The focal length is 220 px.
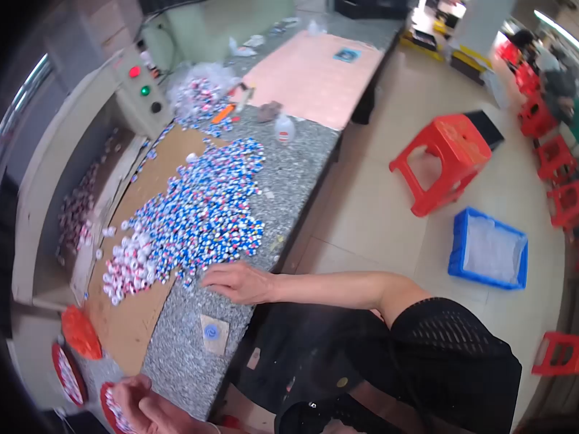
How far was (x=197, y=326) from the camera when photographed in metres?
0.386

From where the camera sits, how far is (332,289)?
33.9 cm

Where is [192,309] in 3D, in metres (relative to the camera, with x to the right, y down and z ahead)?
(-0.202, 0.186, 0.397)

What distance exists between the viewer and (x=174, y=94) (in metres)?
0.513

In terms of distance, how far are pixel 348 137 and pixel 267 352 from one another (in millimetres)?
1285

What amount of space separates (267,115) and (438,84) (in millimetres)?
2020

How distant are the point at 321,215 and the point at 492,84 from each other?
9.215ft

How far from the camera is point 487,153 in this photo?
734mm

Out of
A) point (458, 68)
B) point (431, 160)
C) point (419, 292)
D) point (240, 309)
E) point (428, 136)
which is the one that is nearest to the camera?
point (419, 292)

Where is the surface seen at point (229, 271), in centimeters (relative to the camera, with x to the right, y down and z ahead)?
(-9.7, 8.7, 34.2)

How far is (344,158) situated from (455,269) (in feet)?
3.028

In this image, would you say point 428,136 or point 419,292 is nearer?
point 419,292

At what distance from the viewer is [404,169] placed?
1.108 meters

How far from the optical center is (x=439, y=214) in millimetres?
1130

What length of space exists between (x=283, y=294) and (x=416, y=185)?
1.024 meters

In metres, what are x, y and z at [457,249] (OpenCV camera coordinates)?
(0.916, 0.184, 0.958)

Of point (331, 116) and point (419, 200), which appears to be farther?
point (419, 200)

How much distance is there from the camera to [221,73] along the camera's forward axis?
0.554 metres

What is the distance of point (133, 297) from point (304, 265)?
851 millimetres

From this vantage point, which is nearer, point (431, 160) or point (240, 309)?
point (240, 309)

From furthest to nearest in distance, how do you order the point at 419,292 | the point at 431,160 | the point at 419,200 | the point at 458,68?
the point at 458,68 → the point at 431,160 → the point at 419,200 → the point at 419,292

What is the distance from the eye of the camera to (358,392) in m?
0.171

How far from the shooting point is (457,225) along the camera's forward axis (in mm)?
1036
